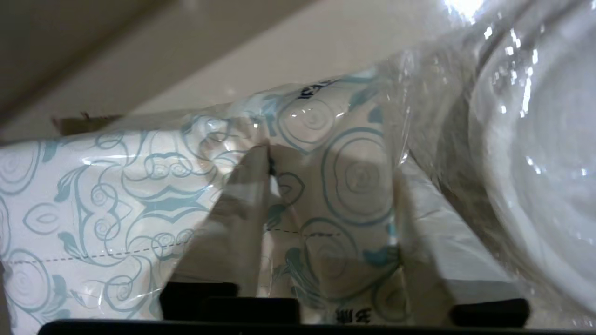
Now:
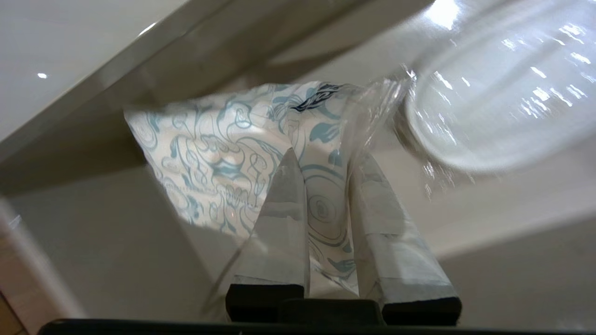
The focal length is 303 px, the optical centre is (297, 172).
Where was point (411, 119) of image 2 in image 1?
[515, 186]
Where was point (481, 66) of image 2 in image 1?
out of view
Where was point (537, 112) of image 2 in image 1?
out of view
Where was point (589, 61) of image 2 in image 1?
out of view
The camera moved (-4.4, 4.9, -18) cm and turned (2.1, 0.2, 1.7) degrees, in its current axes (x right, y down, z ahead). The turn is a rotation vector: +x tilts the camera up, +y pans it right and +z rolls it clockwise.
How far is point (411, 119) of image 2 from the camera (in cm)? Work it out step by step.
In image 1: (515, 186)
Lens distortion: small
Without the rotation = (515, 186) rotated by (-2.1, -0.2, -1.7) degrees = (514, 191)
Disparity in x = 514 - 411 = 103 px
Pixels from centre = 514 - 297 = 217 px
Depth = (focal length × move right - pixels from centre × move ahead) / disparity = (303 × (-4.4) - 217 × (-18)) / 103 = (-1333.2 - (-3906)) / 103 = 2572.8 / 103 = 25.0 cm
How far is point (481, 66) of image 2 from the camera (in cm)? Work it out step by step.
In image 1: out of view, so can't triangulate
Estimated depth ≈ 23.2 cm
